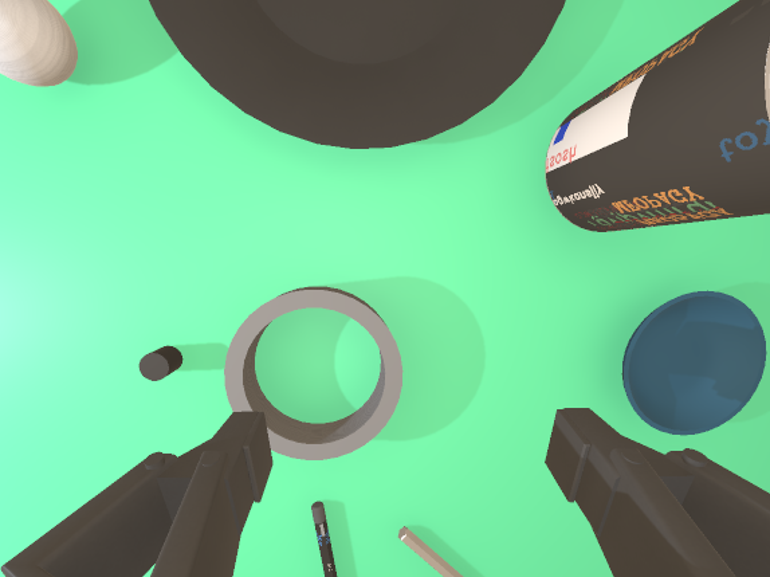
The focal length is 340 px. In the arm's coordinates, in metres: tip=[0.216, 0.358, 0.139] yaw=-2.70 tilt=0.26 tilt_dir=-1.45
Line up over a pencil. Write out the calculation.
Pencil: at (329, 565)
Where the gripper would land: (379, 357)
Error right in the picture ≈ -0.036 m
Error up in the picture ≈ -0.134 m
Picture right, in the arm's axes = (cos(yaw), sin(yaw)) = (cos(-2.70), sin(-2.70)) = (-0.904, -0.427)
Picture up, in the arm's axes = (-sin(yaw), cos(yaw)) = (0.427, -0.904)
Move = error right * picture right + error up * picture up = -0.036 * (-0.904, -0.427) + (-0.134) * (0.427, -0.904) = (-0.025, 0.137) m
Target = tip + move = (0.216, 0.358) + (-0.025, 0.137) = (0.191, 0.495) m
Distance to move = sqrt((-0.025)^2 + 0.137^2) = 0.139 m
Lined up before the move (within 0.02 m)? 0.139 >= 0.02, so no
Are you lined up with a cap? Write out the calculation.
Cap: at (160, 362)
Where the gripper would land: (379, 357)
Error right in the picture ≈ -0.121 m
Error up in the picture ≈ 0.006 m
Picture right, in the arm's axes = (cos(yaw), sin(yaw)) = (cos(-2.70), sin(-2.70)) = (-0.904, -0.427)
Picture up, in the arm's axes = (-sin(yaw), cos(yaw)) = (0.427, -0.904)
Move = error right * picture right + error up * picture up = -0.121 * (-0.904, -0.427) + 0.006 * (0.427, -0.904) = (0.112, 0.046) m
Target = tip + move = (0.216, 0.358) + (0.112, 0.046) = (0.328, 0.404) m
Distance to move = sqrt(0.112^2 + 0.046^2) = 0.121 m
Lined up (within 0.02 m)? 0.121 >= 0.02, so no
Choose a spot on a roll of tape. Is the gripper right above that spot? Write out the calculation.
Roll of tape: at (302, 432)
Where the gripper would land: (379, 357)
Error right in the picture ≈ -0.047 m
Error up in the picture ≈ -0.040 m
Picture right, in the arm's axes = (cos(yaw), sin(yaw)) = (cos(-2.70), sin(-2.70)) = (-0.904, -0.427)
Picture up, in the arm's axes = (-sin(yaw), cos(yaw)) = (0.427, -0.904)
Move = error right * picture right + error up * picture up = -0.047 * (-0.904, -0.427) + (-0.040) * (0.427, -0.904) = (0.025, 0.056) m
Target = tip + move = (0.216, 0.358) + (0.025, 0.056) = (0.241, 0.414) m
Distance to move = sqrt(0.025^2 + 0.056^2) = 0.061 m
Lined up (within 0.02 m)? 0.061 >= 0.02, so no
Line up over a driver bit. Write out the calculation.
Driver bit: at (437, 562)
Where the gripper would land: (379, 357)
Error right in the picture ≈ 0.035 m
Error up in the picture ≈ -0.137 m
Picture right, in the arm's axes = (cos(yaw), sin(yaw)) = (cos(-2.70), sin(-2.70)) = (-0.904, -0.427)
Picture up, in the arm's axes = (-sin(yaw), cos(yaw)) = (0.427, -0.904)
Move = error right * picture right + error up * picture up = 0.035 * (-0.904, -0.427) + (-0.137) * (0.427, -0.904) = (-0.090, 0.109) m
Target = tip + move = (0.216, 0.358) + (-0.090, 0.109) = (0.126, 0.467) m
Distance to move = sqrt((-0.090)^2 + 0.109^2) = 0.141 m
Lined up before the move (within 0.02 m)? 0.141 >= 0.02, so no
